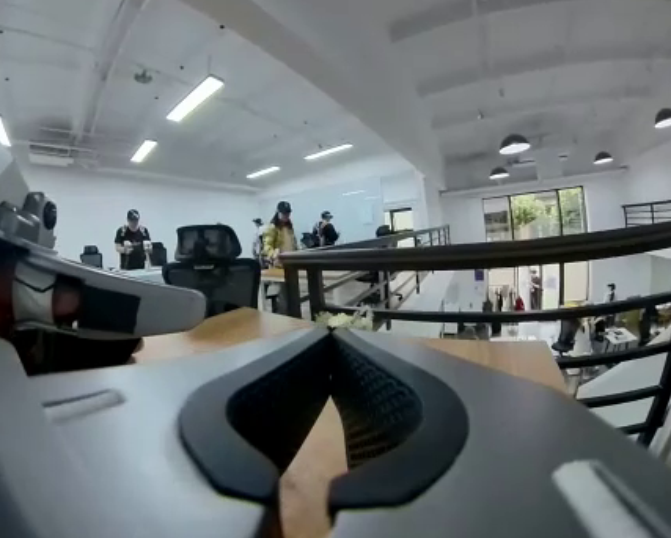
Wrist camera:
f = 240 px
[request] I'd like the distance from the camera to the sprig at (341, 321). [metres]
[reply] 0.72 meters
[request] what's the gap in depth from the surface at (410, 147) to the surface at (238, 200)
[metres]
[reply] 3.23 meters
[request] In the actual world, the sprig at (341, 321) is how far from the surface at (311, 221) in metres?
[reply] 5.44 meters
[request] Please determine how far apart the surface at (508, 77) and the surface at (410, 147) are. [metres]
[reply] 2.60 meters
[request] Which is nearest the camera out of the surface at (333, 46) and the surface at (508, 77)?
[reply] the surface at (333, 46)
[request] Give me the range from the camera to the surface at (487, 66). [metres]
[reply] 2.71 meters
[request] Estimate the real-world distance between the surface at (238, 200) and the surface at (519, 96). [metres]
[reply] 7.50 meters
